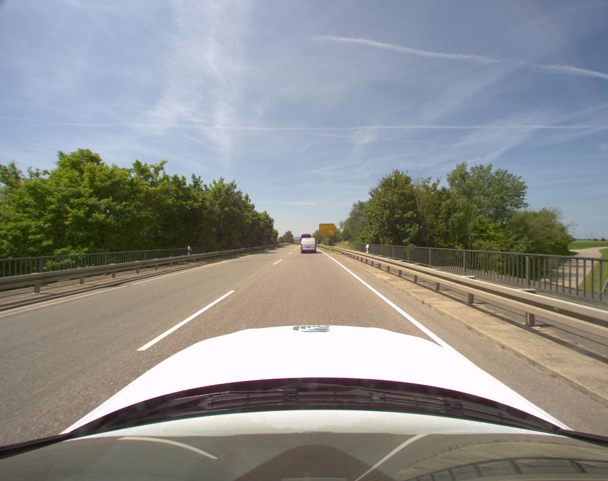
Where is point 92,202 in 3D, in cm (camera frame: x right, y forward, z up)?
(-1160, 1223, 193)

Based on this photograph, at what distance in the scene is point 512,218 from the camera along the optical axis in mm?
33689

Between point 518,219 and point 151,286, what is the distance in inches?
1752

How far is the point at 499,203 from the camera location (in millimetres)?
34817

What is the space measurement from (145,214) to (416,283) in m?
16.1

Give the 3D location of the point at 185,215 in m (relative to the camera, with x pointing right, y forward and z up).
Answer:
(-11.55, 21.45, 2.21)

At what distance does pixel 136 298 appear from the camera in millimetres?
6364

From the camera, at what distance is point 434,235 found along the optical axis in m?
23.4

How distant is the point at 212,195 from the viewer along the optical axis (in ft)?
93.3

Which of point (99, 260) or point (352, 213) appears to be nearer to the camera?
point (99, 260)

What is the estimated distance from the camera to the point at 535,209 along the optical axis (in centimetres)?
4715

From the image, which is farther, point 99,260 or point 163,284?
point 99,260

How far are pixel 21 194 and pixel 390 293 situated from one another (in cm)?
2182

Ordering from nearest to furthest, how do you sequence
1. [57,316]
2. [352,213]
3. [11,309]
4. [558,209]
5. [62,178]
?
[57,316] < [11,309] < [62,178] < [352,213] < [558,209]

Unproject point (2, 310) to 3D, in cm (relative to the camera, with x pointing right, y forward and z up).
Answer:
(-736, 547, -170)

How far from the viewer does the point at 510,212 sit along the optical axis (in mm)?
34884

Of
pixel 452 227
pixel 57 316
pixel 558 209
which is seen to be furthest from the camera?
pixel 558 209

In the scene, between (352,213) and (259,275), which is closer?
(259,275)

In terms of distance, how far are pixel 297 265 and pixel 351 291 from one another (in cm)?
799

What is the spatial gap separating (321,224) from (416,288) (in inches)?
1979

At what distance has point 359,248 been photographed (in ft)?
84.7

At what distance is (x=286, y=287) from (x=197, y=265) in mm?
10430

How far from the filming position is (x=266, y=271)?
11.6 meters
